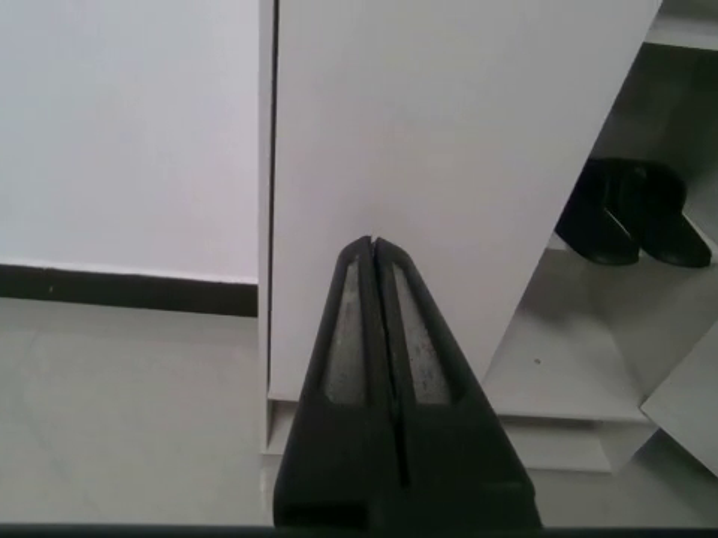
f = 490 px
> Please give distance of pixel (51, 136) from the black slippers at (634, 217). (in m) Number only.
0.781
> Find the difference in distance from the camera, the black slippers at (634, 217) versus pixel (581, 42). (in m) Number only.
0.252
> How far does pixel (63, 57) lie from the point of view of this shot, in m? Number only.
0.611
> Between pixel (51, 136) and pixel (554, 334), which is further from where the shot was taken?
pixel (554, 334)
> what is distance of pixel (614, 487) to the camera
(in m) Number only.
0.778
> Is pixel (66, 328) farther from the camera than pixel (385, 32)?
Yes
